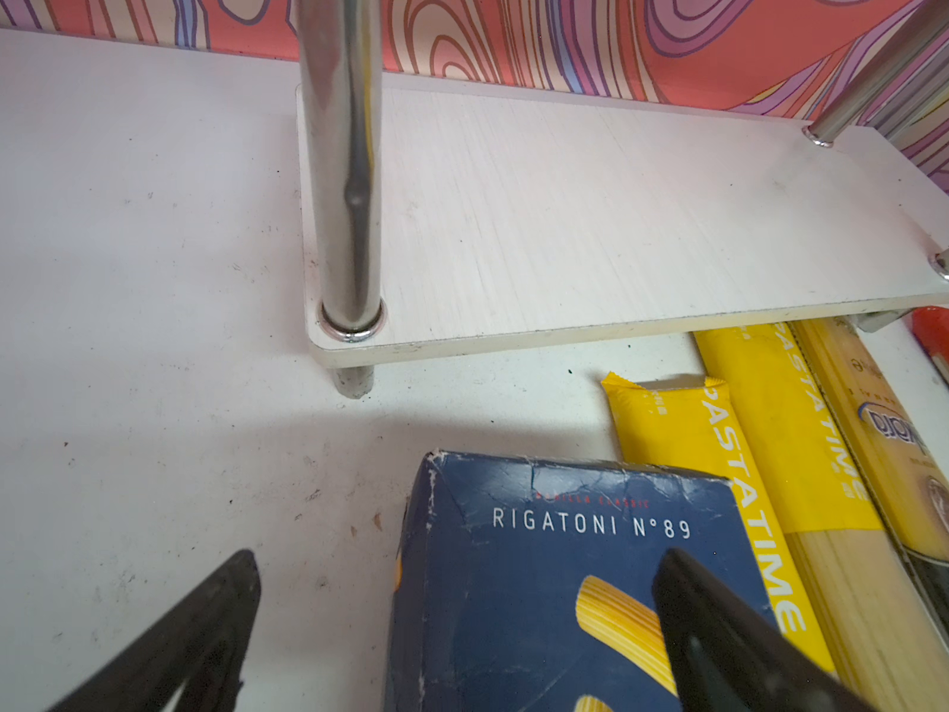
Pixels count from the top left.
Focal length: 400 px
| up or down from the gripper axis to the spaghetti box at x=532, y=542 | down |
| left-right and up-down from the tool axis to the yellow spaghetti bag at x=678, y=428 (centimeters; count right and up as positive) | [+14, -6] |
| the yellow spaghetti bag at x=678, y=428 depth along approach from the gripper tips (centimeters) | 13 |
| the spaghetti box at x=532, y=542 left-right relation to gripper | right |
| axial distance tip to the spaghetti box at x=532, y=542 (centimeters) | 4 |
